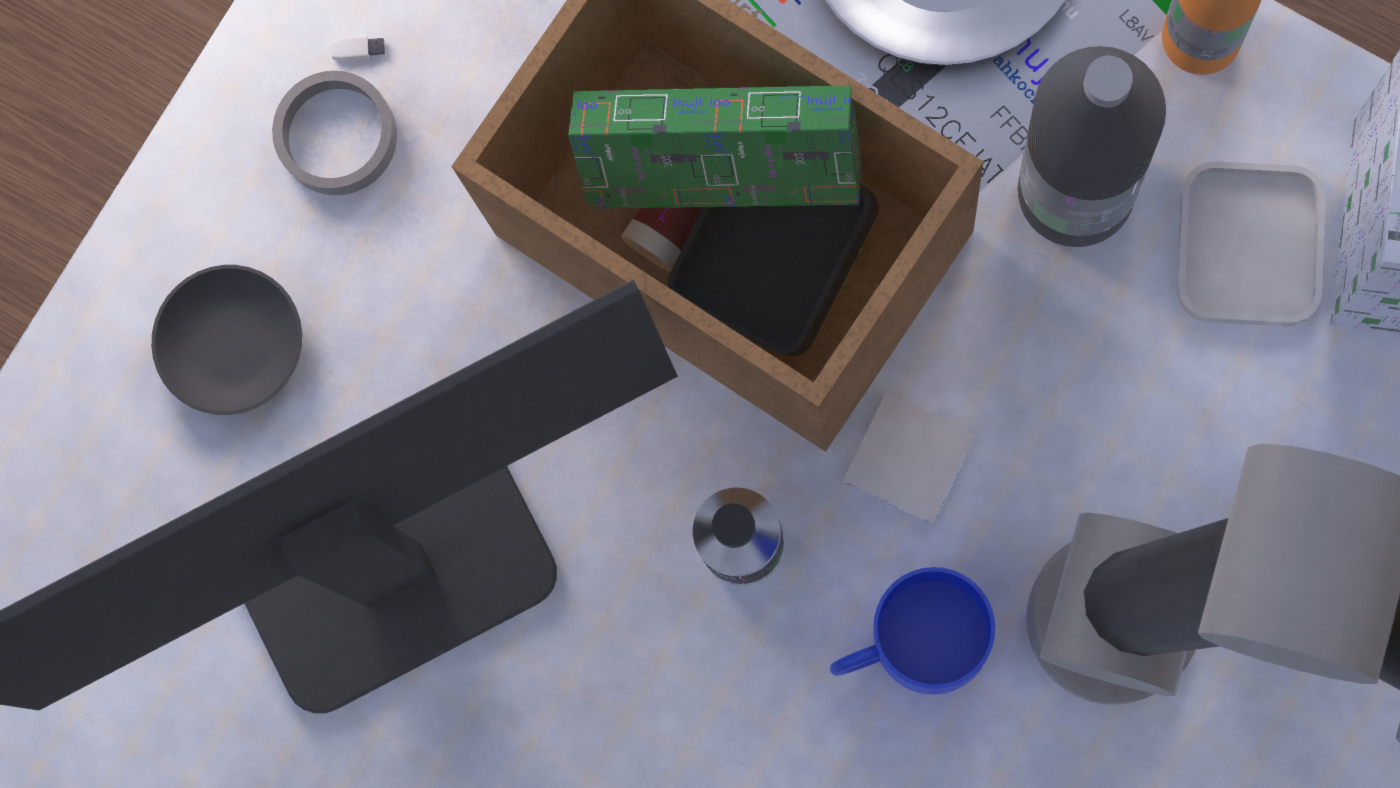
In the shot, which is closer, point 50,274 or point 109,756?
point 109,756

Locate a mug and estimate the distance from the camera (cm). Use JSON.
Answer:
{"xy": [928, 632], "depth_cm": 205.0}

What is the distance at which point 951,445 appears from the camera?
81.30 inches

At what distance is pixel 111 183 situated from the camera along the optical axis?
293.8 centimetres

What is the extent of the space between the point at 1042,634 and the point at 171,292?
0.697m

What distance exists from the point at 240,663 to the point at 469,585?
0.182 meters

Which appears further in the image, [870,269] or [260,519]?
[870,269]

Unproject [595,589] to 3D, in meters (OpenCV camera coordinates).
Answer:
(-0.077, 0.145, 2.075)

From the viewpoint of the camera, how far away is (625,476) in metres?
2.087

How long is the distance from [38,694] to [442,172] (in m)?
0.505

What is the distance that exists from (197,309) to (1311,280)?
2.739 ft

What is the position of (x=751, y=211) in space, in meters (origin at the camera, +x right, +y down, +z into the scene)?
(0.038, -0.134, 2.060)

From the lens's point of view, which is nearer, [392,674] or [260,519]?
[260,519]

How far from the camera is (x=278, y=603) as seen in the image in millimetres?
2079

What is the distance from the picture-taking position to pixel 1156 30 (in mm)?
2114

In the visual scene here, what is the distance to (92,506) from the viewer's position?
211.0cm

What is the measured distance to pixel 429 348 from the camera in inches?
83.16

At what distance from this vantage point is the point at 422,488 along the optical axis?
6.223 feet
